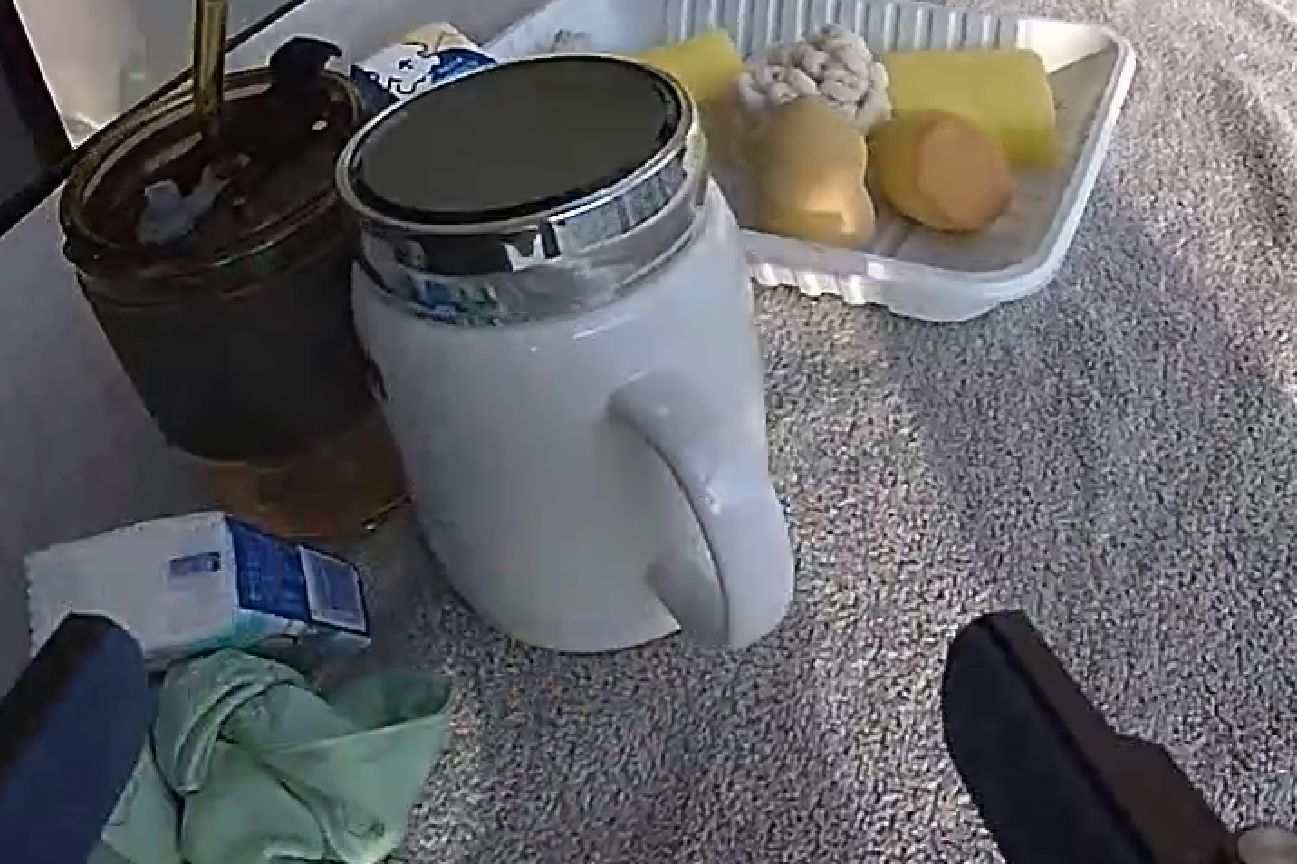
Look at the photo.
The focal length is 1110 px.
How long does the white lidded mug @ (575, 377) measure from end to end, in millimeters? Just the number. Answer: 139
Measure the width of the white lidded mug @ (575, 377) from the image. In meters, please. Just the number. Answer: 0.079
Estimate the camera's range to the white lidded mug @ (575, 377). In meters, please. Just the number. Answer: 0.212
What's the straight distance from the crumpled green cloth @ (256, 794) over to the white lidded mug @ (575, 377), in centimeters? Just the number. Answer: 10.1
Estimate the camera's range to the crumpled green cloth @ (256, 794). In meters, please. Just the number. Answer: 0.192
